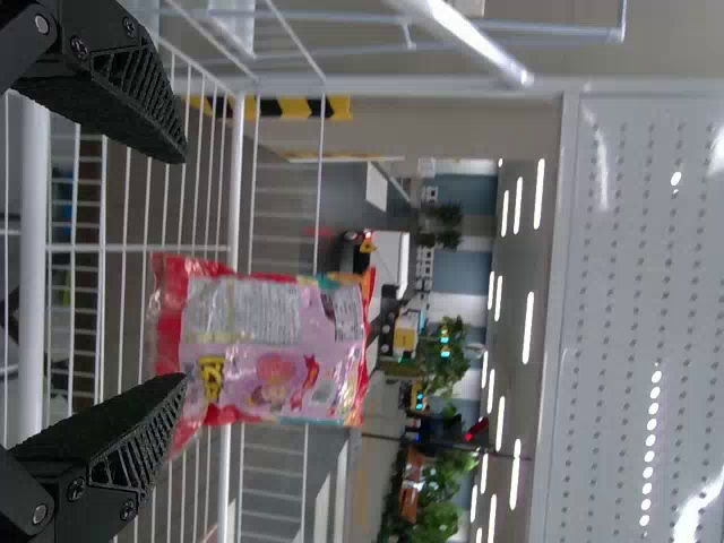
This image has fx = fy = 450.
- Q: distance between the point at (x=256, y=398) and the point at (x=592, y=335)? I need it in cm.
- Measured in 3D, the distance from the point at (x=256, y=398) to the point at (x=592, y=335) is 33 centimetres.
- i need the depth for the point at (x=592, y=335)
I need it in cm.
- Looking through the camera, the point at (x=592, y=335) is about 44 centimetres away.
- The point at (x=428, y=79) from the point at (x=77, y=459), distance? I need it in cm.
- The distance from the point at (x=428, y=79) to the point at (x=77, y=459) is 44 centimetres.
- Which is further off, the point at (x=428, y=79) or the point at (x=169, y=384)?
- Given the point at (x=428, y=79) and the point at (x=169, y=384), the farther one from the lens is the point at (x=428, y=79).
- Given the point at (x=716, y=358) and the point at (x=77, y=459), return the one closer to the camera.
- Looking at the point at (x=716, y=358) and the point at (x=77, y=459), the camera sits closer to the point at (x=77, y=459).
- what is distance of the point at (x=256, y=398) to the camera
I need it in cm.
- From the viewpoint of this photo, the point at (x=256, y=398) is 40 centimetres away.
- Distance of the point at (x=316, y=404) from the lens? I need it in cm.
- The depth at the point at (x=316, y=404) is 43 centimetres.
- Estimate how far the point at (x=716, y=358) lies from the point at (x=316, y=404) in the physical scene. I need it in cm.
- The point at (x=316, y=404) and the point at (x=716, y=358) are 39 centimetres apart.
